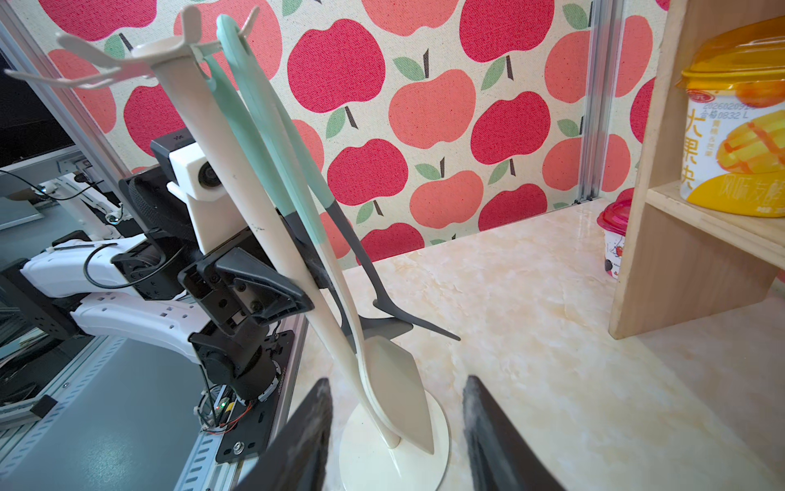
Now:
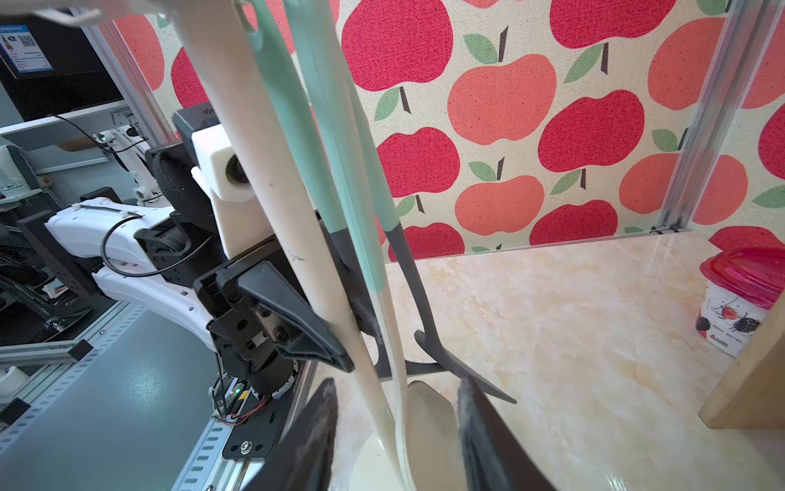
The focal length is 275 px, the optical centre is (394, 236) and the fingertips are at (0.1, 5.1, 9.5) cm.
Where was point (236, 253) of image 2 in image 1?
[211, 249]
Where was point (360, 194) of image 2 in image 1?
[295, 175]
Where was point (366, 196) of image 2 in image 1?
[300, 176]
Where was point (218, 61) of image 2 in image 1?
[188, 99]
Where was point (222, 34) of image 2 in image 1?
[190, 82]
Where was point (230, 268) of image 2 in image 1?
[208, 258]
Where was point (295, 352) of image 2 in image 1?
[269, 316]
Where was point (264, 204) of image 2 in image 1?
[231, 193]
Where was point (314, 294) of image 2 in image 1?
[277, 257]
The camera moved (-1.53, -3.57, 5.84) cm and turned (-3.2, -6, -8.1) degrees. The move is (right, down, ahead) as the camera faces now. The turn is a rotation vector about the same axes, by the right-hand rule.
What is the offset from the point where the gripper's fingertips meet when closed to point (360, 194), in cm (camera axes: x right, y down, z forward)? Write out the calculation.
In image 1: (295, 175)
Lens distortion: small
With the camera's turn undone = (295, 175) rotated by (3.2, 6, 8.1) degrees = (336, 150)
Disparity in y = 150 - 194 = -44 px
Pixels from centre = 150 - 236 = -86 px
Depth = (focal length * move down - pixels from centre * move ahead) / disparity = (275 * (-3.57) - (-86) * 5.84) / (-44) = (-981.75 - (-502.24)) / (-44) = -479.51 / (-44) = 10.9 cm
Right of the camera = (x - centre x) * depth / focal length = (360 - 394) * 10.9 / 275 = -1.3 cm
Down from the camera = (y - centre y) * depth / focal length = (194 - 236) * 10.9 / 275 = -1.7 cm
From the fingertips = (right, down, depth) - fingertips = (-1.3, -1.7, 10.9) - (0.1, 5.1, 9.5) = (-1.4, -6.8, 1.4) cm
If I closed now, would that point be between the fingertips? no
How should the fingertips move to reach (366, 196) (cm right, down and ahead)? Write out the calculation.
In image 1: (300, 176)
Lens distortion: small, but non-square pixels can throw off triangulation
Estimated depth ~ 10.8 cm
Right of the camera = (x - centre x) * depth / focal length = (366 - 394) * 10.8 / 275 = -1.1 cm
Down from the camera = (y - centre y) * depth / focal length = (196 - 236) * 10.8 / 275 = -1.6 cm
From the fingertips = (right, down, depth) - fingertips = (-1.1, -1.6, 10.8) - (0.1, 5.1, 9.5) = (-1.2, -6.7, 1.3) cm
If I closed now, would that point be between the fingertips? no
